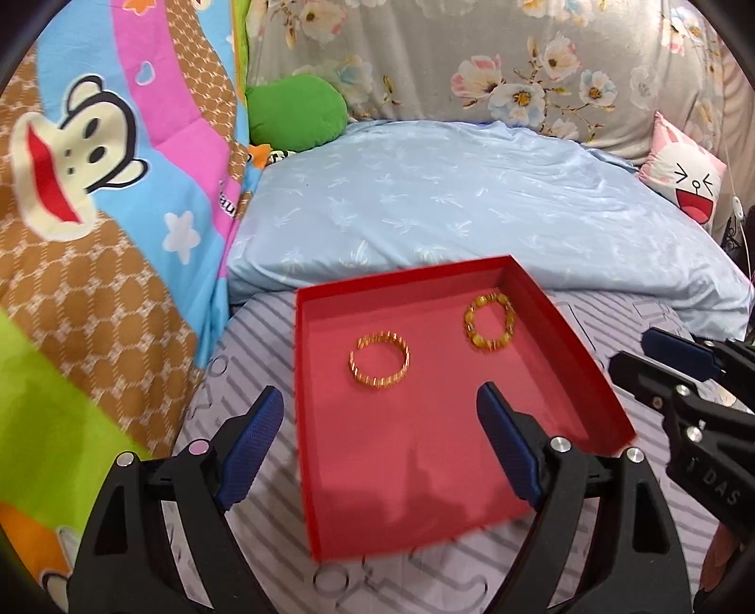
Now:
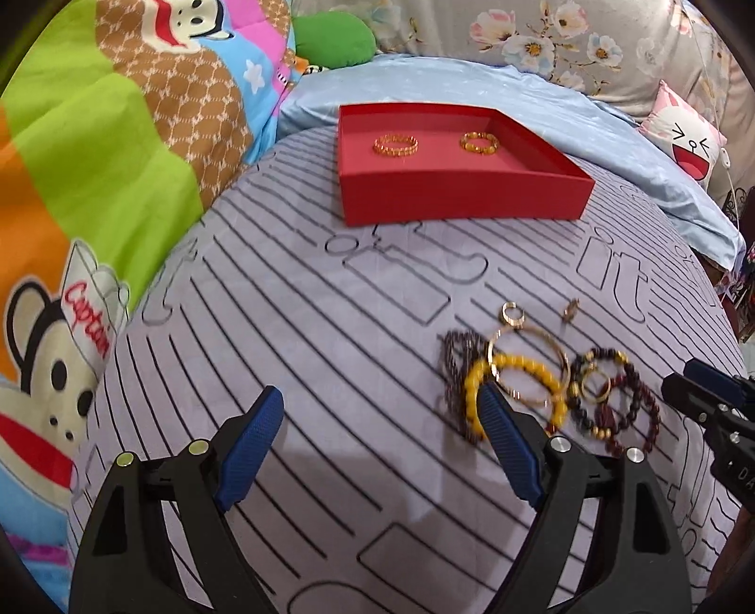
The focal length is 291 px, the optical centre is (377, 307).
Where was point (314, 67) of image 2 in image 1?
[278, 153]
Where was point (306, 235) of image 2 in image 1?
[288, 560]
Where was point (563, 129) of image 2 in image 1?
[584, 248]
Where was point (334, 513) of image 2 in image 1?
out of view
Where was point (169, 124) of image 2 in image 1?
[85, 371]
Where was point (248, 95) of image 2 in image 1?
[177, 274]
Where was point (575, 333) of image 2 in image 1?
out of view
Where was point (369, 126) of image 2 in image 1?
[341, 310]
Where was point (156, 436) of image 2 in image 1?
out of view
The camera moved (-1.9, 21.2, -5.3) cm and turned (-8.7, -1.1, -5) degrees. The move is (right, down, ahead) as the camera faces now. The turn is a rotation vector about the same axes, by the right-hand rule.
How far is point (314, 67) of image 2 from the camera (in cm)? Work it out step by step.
In image 1: (278, 153)
Lens distortion: too large to triangulate
Depth ~ 66.1 cm
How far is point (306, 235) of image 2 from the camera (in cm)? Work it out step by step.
In image 1: (288, 560)
Lens distortion: too large to triangulate
Depth ~ 22.5 cm
